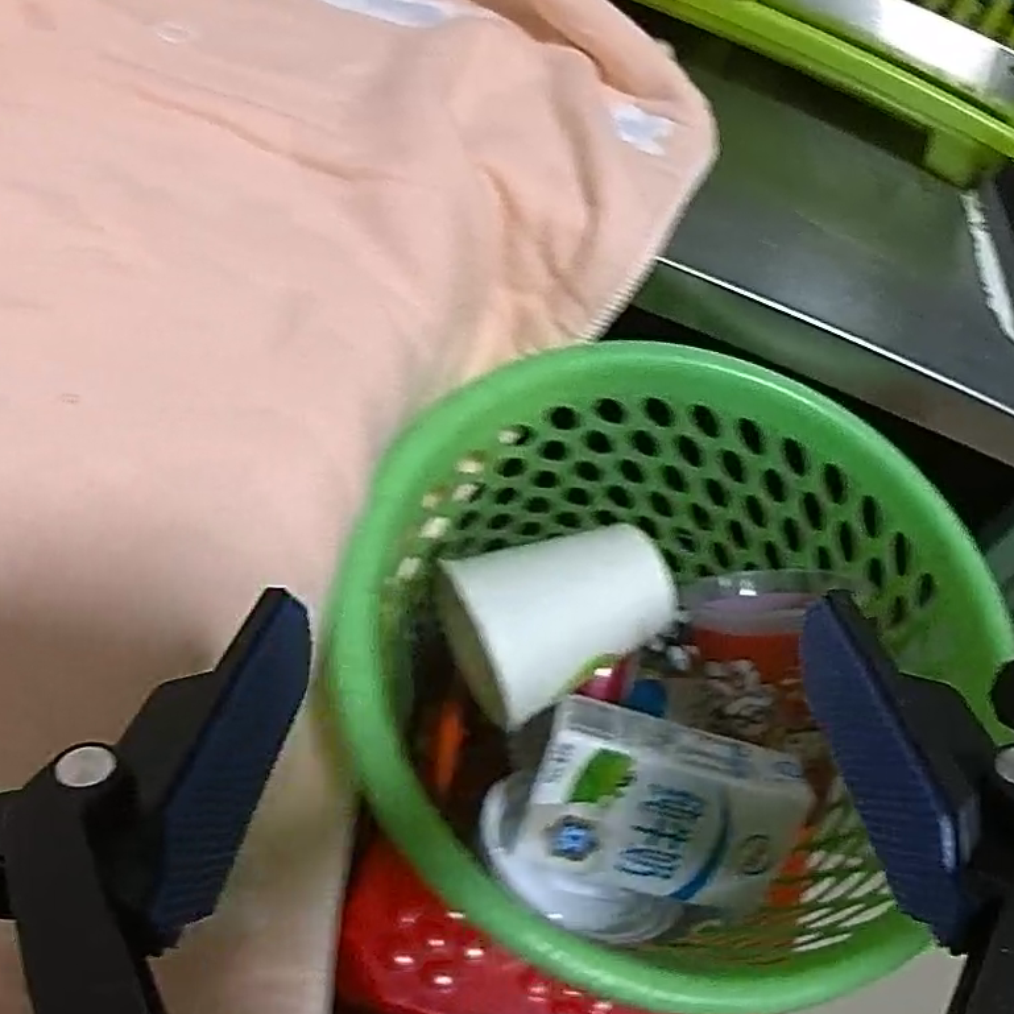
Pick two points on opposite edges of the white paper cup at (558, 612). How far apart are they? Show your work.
Actual size ≈ 5.9 cm
Endpoints: (515, 547), (597, 669)
Size in the image = √((597 − 515)² + (669 − 547)²) = 147 px
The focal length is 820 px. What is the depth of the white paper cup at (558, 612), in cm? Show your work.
Depth = focal length × actual size / size in the image = 820 × 5.9 / 147 = 32.9 cm
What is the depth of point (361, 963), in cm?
35.8
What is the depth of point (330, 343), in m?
0.257
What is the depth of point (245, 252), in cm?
27.3
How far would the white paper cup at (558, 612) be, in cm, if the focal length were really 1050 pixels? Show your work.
Depth = focal length × actual size / size in the image = 1050 × 5.9 / 147 = 42.1 cm
